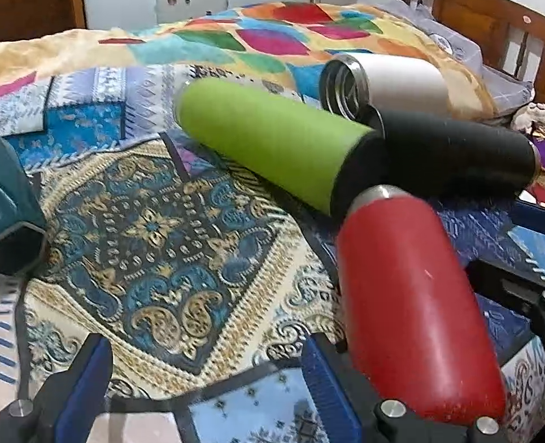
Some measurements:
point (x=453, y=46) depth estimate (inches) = 42
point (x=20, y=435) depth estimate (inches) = 2
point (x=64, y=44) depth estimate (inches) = 25
